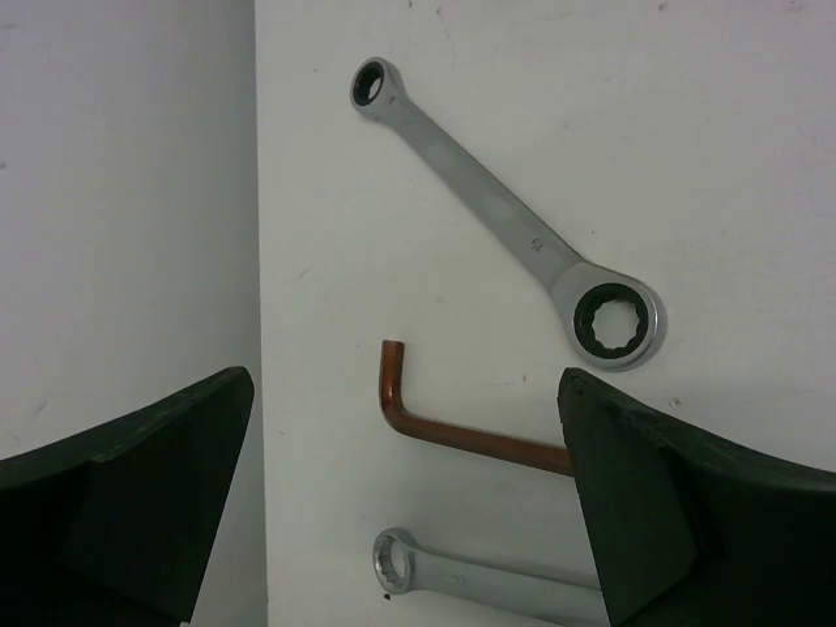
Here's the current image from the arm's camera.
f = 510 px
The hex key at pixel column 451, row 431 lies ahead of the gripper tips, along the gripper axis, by 1.1 in.
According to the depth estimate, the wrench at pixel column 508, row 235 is 8.8 in from the camera.
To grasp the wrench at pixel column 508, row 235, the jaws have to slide right.
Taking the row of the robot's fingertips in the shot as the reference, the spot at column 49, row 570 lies below it.
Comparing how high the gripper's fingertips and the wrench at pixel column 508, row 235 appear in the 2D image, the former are lower.
